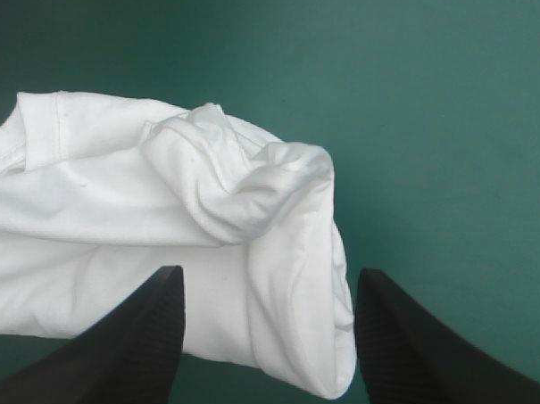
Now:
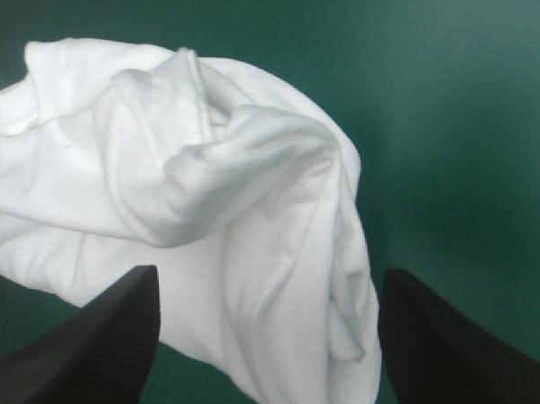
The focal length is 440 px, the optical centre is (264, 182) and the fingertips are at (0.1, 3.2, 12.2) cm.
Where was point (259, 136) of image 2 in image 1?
[310, 156]
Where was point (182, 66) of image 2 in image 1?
[219, 115]
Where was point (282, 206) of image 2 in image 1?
[293, 216]
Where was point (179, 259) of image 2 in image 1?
[201, 267]
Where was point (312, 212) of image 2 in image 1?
[317, 219]
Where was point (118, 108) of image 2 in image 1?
[183, 145]
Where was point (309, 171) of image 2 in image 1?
[315, 189]
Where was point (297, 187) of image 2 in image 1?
[305, 201]
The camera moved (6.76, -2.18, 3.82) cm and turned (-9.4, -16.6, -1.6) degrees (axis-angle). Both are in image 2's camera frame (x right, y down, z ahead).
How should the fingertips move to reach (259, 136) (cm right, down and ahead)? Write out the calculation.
In image 1: (310, 156)
Lens distortion: small
Without the rotation = (310, 156) rotated by (9.4, 16.6, 1.6) degrees = (452, 80)
Shift in x = 452 - 259 = 193 px
Pixels from centre = 452 - 264 = 188 px
Depth = (focal length * move right - pixels from centre * move ahead) / shift = (440 * 6.76 - 188 * 3.82) / 193 = (2974.4 - 718.16) / 193 = 2256.24 / 193 = 11.7 cm
Right of the camera = (x - centre x) * depth / focal length = (259 - 264) * 11.7 / 440 = -0.1 cm
Down from the camera = (y - centre y) * depth / focal length = (136 - 182) * 11.7 / 440 = -1.2 cm
From the fingertips = (right, down, depth) - fingertips = (-0.1, -1.2, 11.7) - (0.1, 3.2, 12.2) = (-0.2, -4.4, -0.5) cm
Between the fingers? no
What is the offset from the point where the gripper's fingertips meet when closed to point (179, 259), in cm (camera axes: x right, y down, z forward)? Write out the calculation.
In image 1: (201, 267)
Lens distortion: small
Without the rotation = (201, 267) rotated by (9.4, 16.6, 1.6) degrees = (328, 193)
Shift in x = 328 - 179 = 149 px
Pixels from centre = 328 - 264 = 64 px
Depth = (focal length * move right - pixels from centre * move ahead) / shift = (440 * 6.76 - 64 * 3.82) / 149 = (2974.4 - 244.48) / 149 = 2729.92 / 149 = 18.3 cm
Right of the camera = (x - centre x) * depth / focal length = (179 - 264) * 18.3 / 440 = -3.5 cm
Down from the camera = (y - centre y) * depth / focal length = (259 - 182) * 18.3 / 440 = 3.2 cm
From the fingertips = (right, down, depth) - fingertips = (-3.5, 3.2, 18.3) - (0.1, 3.2, 12.2) = (-3.6, 0.0, 6.1) cm
Between the fingers? no
